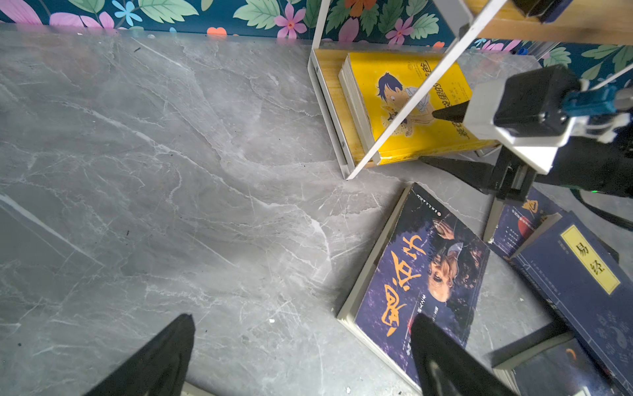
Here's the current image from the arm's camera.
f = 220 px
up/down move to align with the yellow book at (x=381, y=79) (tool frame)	91mm up
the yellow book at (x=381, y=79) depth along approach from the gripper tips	281mm
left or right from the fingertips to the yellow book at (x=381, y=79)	Right
